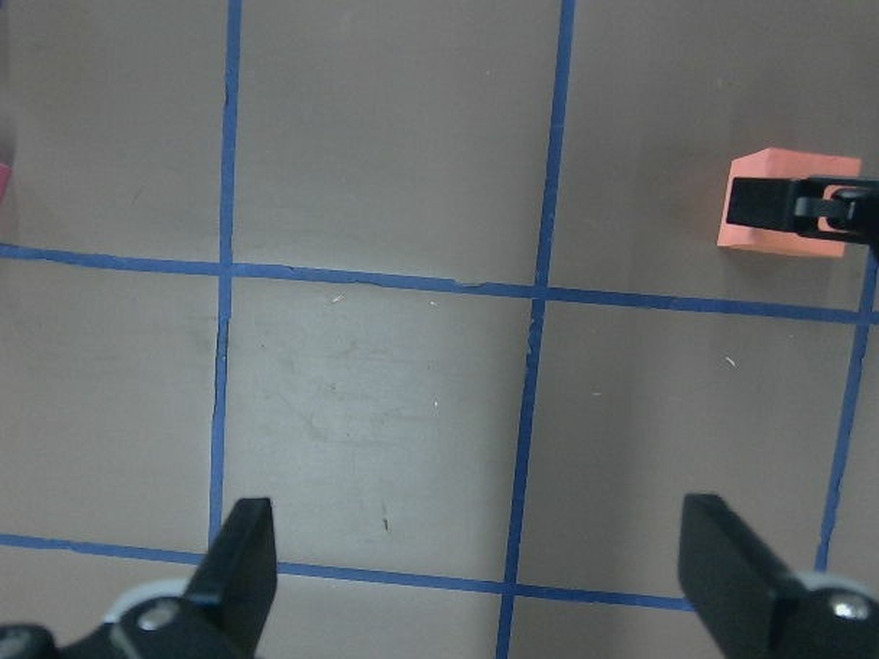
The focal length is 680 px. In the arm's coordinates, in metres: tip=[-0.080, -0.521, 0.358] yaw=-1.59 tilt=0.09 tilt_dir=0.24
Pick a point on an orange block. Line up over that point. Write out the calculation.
Orange block: pixel (774, 162)
Spot straight below the gripper: (465, 341)
Offset right in the image ≈ 0.198 m
Offset up in the image ≈ 0.120 m
Image right, in the arm's axes = (cos(yaw), sin(yaw)) = (cos(-1.59), sin(-1.59)) = (-0.019, -1.000)
Image up, in the arm's axes = (-sin(yaw), cos(yaw)) = (1.000, -0.019)
Move = offset right * image right + offset up * image up = 0.198 * (-0.019, -1.000) + 0.120 * (1.000, -0.019) = (0.116, -0.200) m
Target = tip + move = (-0.080, -0.521) + (0.116, -0.200) = (0.036, -0.721) m
Length of the move = sqrt(0.116^2 + (-0.200)^2) = 0.231 m
Lined up already (within 0.02 m)? 0.231 >= 0.02, so no
